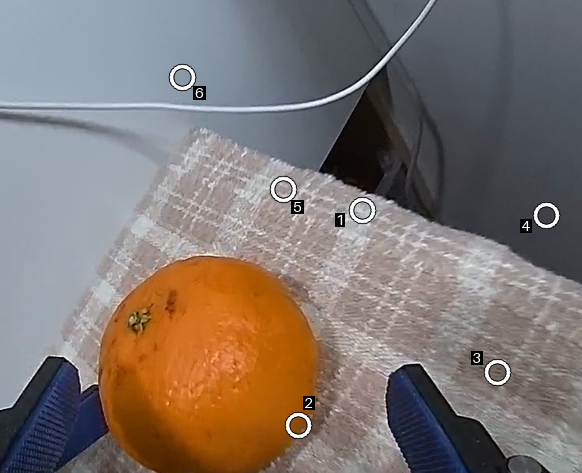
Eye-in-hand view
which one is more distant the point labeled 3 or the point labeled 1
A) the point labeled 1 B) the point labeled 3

A

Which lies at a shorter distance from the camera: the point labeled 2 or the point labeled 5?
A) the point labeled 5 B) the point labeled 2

B

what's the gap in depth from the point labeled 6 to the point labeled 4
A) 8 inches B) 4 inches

A

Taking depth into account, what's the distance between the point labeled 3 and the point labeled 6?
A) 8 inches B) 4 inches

A

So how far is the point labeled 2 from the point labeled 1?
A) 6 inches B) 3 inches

B

